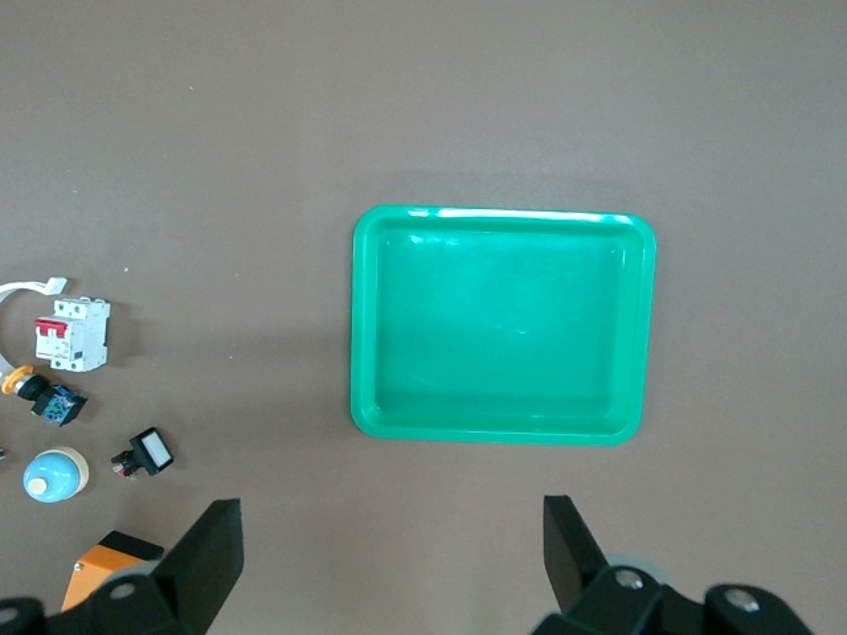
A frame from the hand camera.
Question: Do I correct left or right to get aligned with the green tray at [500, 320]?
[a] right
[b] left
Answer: [a] right

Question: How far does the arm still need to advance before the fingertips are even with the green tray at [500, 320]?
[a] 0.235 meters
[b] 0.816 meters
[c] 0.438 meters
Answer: [c] 0.438 meters

